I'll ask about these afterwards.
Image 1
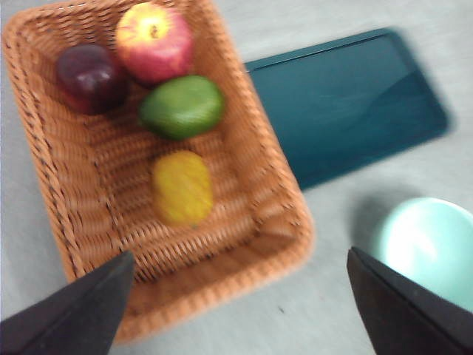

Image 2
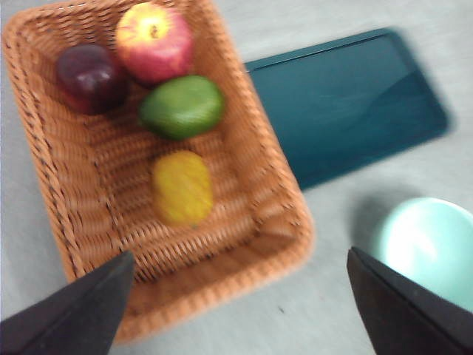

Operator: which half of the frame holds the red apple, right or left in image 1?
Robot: Left
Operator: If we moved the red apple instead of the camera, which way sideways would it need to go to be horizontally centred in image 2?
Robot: Right
